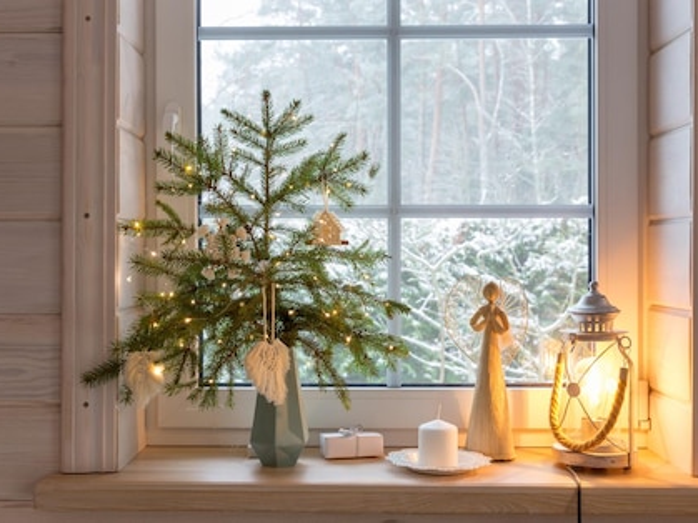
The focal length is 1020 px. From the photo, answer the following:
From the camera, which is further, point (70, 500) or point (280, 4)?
point (280, 4)

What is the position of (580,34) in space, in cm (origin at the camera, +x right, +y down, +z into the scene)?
(41, -41, 184)

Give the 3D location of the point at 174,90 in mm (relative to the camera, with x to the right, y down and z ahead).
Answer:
(-313, -305, 1814)

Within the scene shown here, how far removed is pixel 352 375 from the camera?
1.84 meters

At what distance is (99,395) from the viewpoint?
1598 millimetres

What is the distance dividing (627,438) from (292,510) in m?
0.57

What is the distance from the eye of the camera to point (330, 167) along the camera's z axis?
1657mm

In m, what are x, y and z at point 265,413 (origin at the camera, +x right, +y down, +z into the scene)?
(-0.13, 0.24, 1.63)

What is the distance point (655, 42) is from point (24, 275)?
3.71 feet

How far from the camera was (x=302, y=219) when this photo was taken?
72.0 inches

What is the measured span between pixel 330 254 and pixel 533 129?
48 centimetres

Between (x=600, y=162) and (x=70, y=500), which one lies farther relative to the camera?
(x=600, y=162)

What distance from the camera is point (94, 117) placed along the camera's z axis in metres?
1.60

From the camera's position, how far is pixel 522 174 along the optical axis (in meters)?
1.84

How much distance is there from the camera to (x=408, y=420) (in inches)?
71.1

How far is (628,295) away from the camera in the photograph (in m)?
1.80

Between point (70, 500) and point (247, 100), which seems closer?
point (70, 500)

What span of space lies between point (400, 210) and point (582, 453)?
52 centimetres

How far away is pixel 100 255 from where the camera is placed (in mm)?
1593

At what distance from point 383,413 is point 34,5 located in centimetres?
90

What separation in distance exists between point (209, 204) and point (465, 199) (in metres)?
0.48
